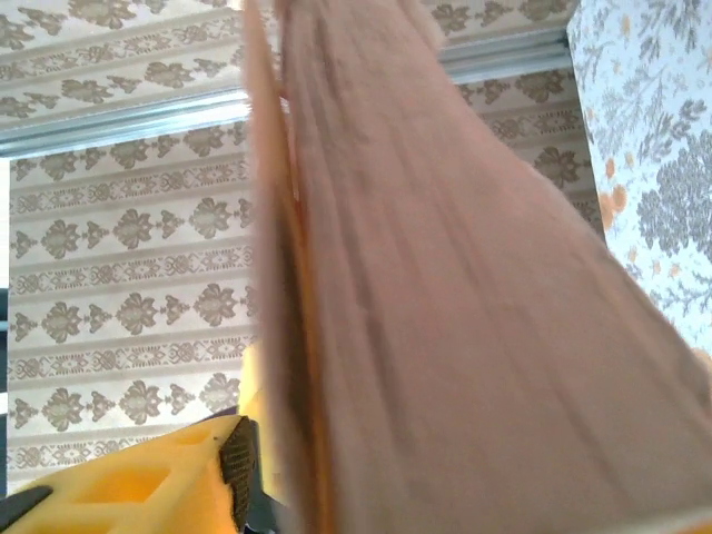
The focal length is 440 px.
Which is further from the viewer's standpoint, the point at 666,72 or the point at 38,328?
the point at 38,328

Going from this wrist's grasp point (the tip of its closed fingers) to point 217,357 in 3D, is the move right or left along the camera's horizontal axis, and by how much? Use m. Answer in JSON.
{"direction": "left", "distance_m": 0.225}

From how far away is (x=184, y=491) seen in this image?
0.06m

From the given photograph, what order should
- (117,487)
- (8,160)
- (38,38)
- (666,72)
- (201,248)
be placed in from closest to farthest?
(117,487) → (666,72) → (38,38) → (201,248) → (8,160)

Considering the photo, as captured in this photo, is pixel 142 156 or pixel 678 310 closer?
pixel 678 310

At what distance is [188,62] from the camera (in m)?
0.62

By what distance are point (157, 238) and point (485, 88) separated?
1.912 ft

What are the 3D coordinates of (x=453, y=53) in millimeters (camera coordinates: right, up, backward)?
(141, 318, -645)

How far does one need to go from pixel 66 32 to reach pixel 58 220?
0.35 meters

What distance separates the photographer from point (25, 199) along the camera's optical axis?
782 millimetres

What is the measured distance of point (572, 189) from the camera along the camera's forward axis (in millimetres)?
634

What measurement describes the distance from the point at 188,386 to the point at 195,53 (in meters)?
0.50

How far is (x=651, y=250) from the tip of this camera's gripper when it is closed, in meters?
0.46

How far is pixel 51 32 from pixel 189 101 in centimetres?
19.7

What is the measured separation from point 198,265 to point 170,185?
0.484 feet

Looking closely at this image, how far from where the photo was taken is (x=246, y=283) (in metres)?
0.69

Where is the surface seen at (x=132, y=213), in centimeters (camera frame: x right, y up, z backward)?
(-38.6, 9.1, -73.6)

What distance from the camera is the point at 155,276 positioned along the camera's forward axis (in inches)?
28.30

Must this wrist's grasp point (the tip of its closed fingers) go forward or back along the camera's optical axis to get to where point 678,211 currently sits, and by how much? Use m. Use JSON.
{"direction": "forward", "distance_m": 0.295}

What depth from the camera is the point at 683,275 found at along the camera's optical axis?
1.286 ft

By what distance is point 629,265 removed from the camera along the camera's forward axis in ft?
1.60

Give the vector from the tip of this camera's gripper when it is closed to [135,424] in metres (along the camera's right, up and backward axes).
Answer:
(-0.372, -0.225, -0.619)

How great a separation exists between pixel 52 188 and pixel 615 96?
885 mm

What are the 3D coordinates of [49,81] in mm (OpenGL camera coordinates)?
(-458, 273, -635)

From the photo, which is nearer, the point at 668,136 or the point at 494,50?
the point at 668,136

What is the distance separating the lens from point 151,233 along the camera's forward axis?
0.73m

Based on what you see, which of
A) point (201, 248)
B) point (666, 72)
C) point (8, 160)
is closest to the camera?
point (666, 72)
